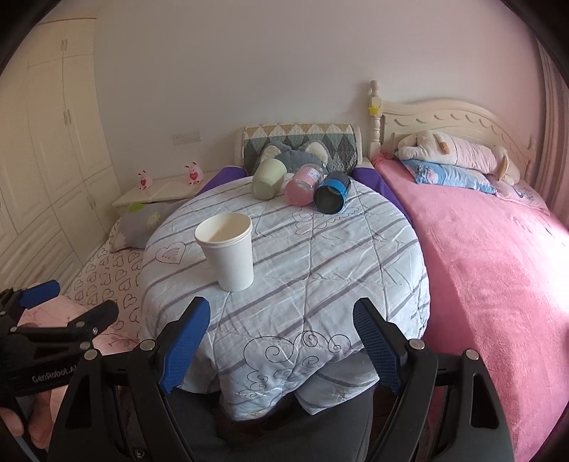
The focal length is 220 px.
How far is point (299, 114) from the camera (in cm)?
121.0
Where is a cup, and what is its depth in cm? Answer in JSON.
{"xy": [224, 236], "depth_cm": 26.1}
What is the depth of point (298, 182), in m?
0.450
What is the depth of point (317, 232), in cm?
39.3
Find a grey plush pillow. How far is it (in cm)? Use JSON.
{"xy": [141, 220], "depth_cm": 114.3}
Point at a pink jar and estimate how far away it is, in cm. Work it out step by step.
Position in the image: (299, 191)
Edges: (291, 178), (315, 189)
Apparent size = sqrt((315 - 291)**2 + (189 - 178)**2) = 26 px
Actual size ~ 5.7 cm
Distance from the camera = focal length * actual size / apparent size = 220 * 5.7 / 26 = 48.2 cm
